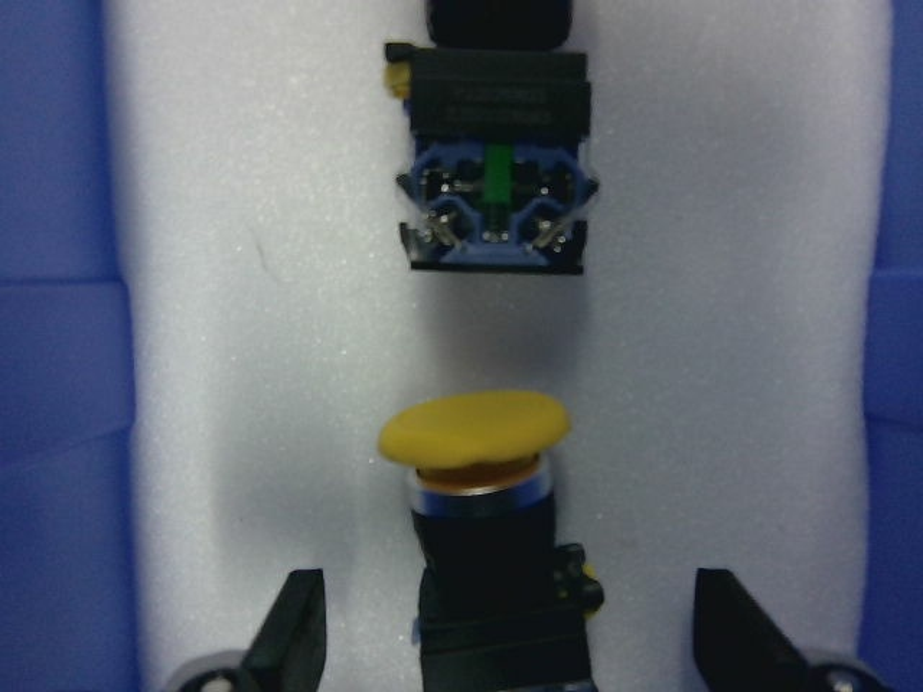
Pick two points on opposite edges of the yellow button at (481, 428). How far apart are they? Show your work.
Actual span ≈ 4.1 cm
Edges: (380, 439), (568, 419)
Span in pixels = sqrt((568 - 380)^2 + (439 - 419)^2) = 189 px
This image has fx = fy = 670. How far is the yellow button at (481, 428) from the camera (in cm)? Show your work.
Depth = focal length * actual span / span in pixels = 670 * 4.1 / 189 = 14.5 cm
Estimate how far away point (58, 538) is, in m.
0.130
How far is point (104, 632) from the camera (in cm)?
14.6
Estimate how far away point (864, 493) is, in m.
0.157
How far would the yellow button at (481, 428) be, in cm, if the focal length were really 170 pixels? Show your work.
Depth = focal length * actual span / span in pixels = 170 * 4.1 / 189 = 3.7 cm
